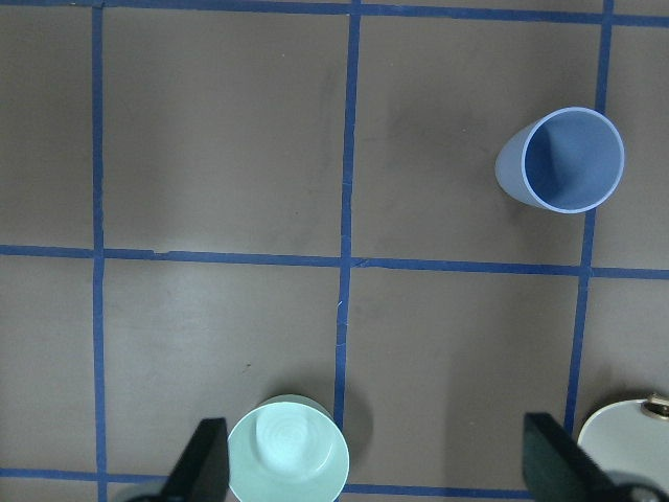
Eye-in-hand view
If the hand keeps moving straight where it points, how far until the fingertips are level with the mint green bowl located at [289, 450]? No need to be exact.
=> Something like 13 inches.
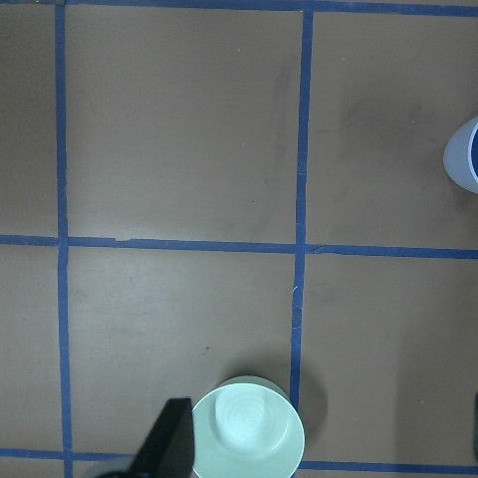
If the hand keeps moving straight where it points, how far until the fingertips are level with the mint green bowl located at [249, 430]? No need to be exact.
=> Something like 13 inches.
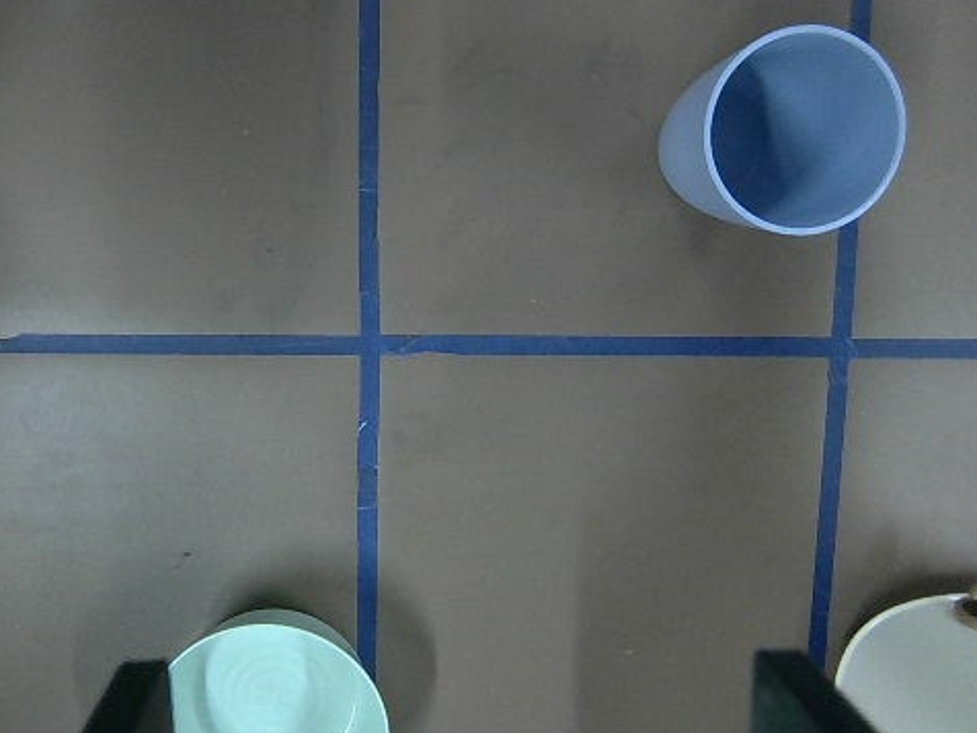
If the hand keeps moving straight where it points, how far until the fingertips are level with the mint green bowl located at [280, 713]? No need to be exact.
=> Something like 13 inches.
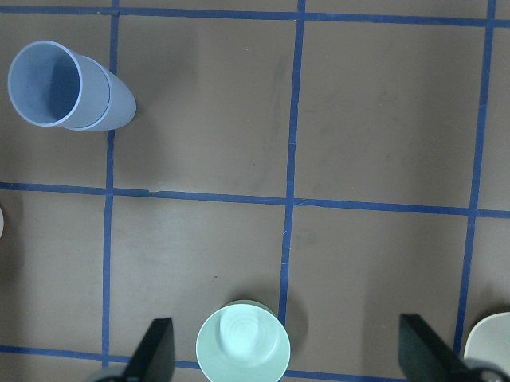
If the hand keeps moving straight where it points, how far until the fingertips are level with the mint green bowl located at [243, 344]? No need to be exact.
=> Something like 13 inches.
